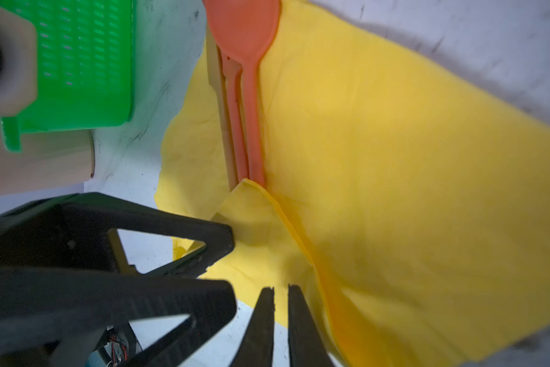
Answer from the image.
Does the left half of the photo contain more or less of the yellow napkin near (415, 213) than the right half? Less.
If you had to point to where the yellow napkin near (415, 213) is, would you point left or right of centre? Right.
